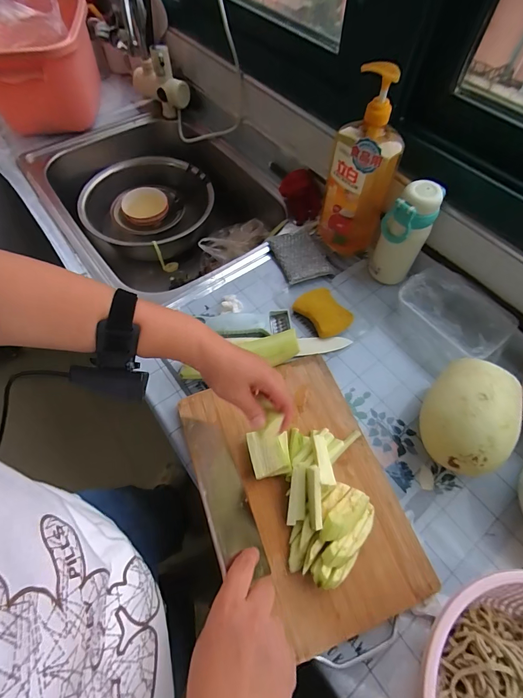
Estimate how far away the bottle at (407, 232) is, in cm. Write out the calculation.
Edges: (429, 180), (378, 282)
True span ≈ 19.5 cm
Span in the image = sqrt((429 - 378)^2 + (282 - 180)^2) = 114 px
Focal length ≈ 340 px
Distance from the camera = focal length * true span / span in the image = 340 * 19.5 / 114 = 58.2 cm
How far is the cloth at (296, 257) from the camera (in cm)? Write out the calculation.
Edges: (268, 240), (333, 274)
True span ≈ 14.6 cm
Span in the image = sqrt((333 - 268)^2 + (274 - 240)^2) = 73 px
Distance from the camera = focal length * true span / span in the image = 340 * 14.6 / 73 = 68.0 cm
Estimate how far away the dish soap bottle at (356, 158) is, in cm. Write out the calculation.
Edges: (395, 64), (332, 251)
True span ≈ 33.4 cm
Span in the image = sqrt((395 - 332)^2 + (251 - 64)^2) = 197 px
Distance from the camera = focal length * true span / span in the image = 340 * 33.4 / 197 = 57.6 cm
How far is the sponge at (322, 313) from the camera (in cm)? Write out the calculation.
Edges: (304, 293), (343, 332)
True span ≈ 9.5 cm
Span in the image = sqrt((343 - 304)^2 + (332 - 293)^2) = 55 px
Distance from the camera = focal length * true span / span in the image = 340 * 9.5 / 55 = 58.7 cm
